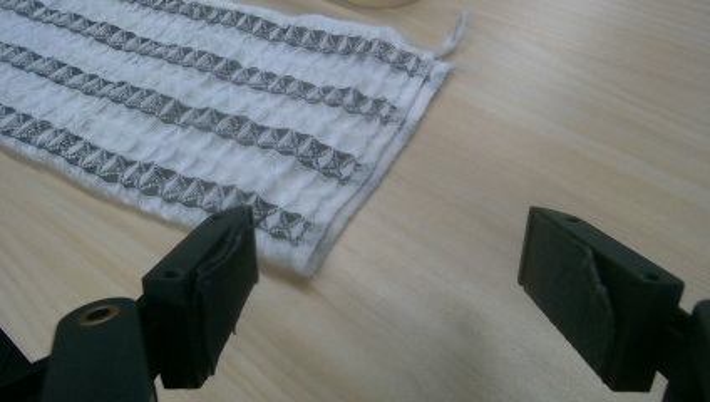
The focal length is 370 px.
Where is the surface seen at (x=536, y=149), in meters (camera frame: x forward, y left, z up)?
(0.164, -0.082, 0.023)

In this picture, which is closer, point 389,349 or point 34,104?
point 389,349

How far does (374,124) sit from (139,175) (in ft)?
0.351

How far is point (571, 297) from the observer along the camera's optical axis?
0.078 metres

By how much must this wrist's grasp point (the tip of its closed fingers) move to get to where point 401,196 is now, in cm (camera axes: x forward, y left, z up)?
(4.2, -1.1, 0.8)

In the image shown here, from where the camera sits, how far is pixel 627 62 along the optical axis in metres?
0.187

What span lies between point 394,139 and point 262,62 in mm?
87

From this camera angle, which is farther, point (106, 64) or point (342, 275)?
point (106, 64)

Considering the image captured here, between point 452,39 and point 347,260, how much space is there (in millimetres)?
139

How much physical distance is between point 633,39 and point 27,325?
1.009 feet

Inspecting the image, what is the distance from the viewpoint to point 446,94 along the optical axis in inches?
7.15

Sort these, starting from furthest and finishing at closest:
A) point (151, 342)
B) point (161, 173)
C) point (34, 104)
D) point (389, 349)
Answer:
point (34, 104) > point (161, 173) > point (389, 349) > point (151, 342)

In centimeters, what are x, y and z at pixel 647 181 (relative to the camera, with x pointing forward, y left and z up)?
(15.2, -12.3, 0.8)

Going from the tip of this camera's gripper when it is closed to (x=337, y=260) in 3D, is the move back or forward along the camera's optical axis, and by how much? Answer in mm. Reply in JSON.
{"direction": "forward", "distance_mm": 28}

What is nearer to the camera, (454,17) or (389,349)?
(389,349)

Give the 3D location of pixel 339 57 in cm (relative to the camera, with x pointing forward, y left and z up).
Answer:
(19.5, 0.8, 7.7)

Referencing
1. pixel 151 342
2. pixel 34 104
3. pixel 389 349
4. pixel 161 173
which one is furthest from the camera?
pixel 34 104

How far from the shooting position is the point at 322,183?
0.154 meters

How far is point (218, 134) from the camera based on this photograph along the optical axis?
0.558 feet

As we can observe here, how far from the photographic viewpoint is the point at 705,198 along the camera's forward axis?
14.6cm

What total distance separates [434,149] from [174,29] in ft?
0.555

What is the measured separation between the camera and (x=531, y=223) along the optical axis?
0.093 metres

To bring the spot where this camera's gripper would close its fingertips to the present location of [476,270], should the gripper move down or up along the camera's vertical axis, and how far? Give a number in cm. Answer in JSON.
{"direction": "down", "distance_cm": 2.0}

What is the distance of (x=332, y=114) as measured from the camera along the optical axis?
17.4 cm

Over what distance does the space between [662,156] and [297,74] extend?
6.82 inches

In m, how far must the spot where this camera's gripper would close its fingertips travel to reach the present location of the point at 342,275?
0.036

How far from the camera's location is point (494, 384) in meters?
0.118
